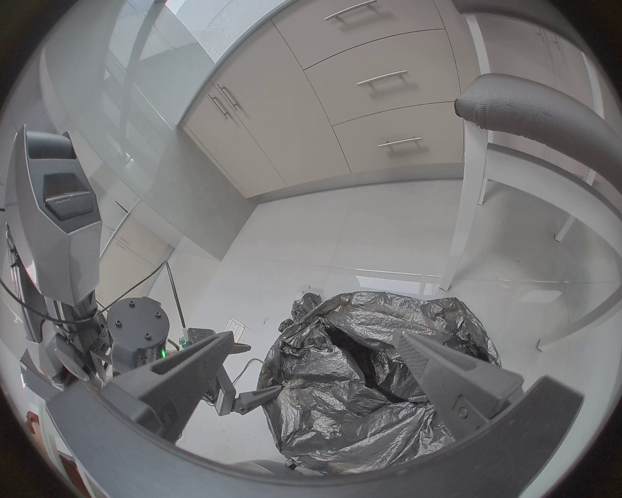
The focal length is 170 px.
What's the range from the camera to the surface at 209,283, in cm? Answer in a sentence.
The distance between the lens and the surface at 209,283 is 94.7 cm.
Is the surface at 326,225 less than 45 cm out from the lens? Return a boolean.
False
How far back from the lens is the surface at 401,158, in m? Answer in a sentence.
From the lens, the surface at 401,158 is about 0.543 m away.
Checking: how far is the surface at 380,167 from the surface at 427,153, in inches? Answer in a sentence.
The distance of the surface at 380,167 from the surface at 427,153 is about 7.6 in.
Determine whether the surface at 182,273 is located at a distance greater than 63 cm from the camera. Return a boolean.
True
